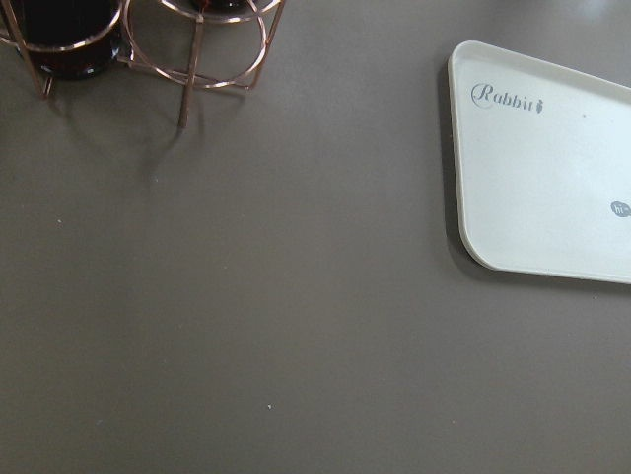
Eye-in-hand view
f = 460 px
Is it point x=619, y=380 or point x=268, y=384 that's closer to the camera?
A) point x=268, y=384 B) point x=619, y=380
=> A)
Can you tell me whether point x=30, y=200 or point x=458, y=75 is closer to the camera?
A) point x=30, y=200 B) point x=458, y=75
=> A)
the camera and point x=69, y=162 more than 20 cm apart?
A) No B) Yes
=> B)
